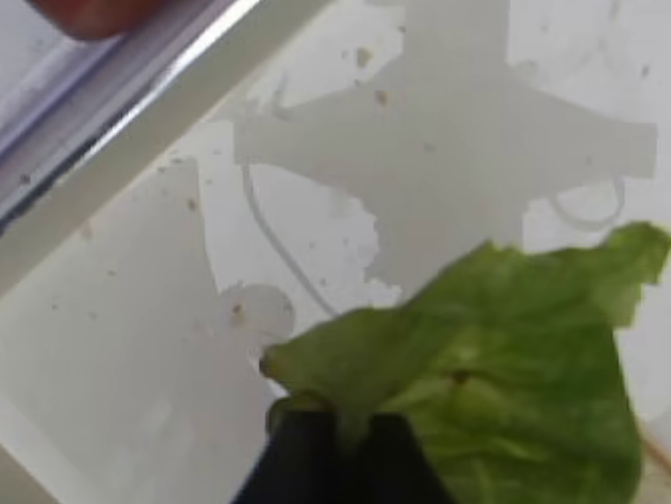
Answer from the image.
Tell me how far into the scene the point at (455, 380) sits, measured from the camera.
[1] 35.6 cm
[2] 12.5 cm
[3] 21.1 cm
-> [2]
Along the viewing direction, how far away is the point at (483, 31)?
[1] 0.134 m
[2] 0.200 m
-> [2]
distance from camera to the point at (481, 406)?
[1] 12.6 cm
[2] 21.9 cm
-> [1]
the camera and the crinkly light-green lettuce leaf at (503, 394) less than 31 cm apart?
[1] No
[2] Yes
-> [2]
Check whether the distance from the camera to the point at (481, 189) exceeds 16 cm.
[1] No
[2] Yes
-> [2]
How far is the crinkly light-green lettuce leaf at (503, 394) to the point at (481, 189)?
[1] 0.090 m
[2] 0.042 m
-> [1]
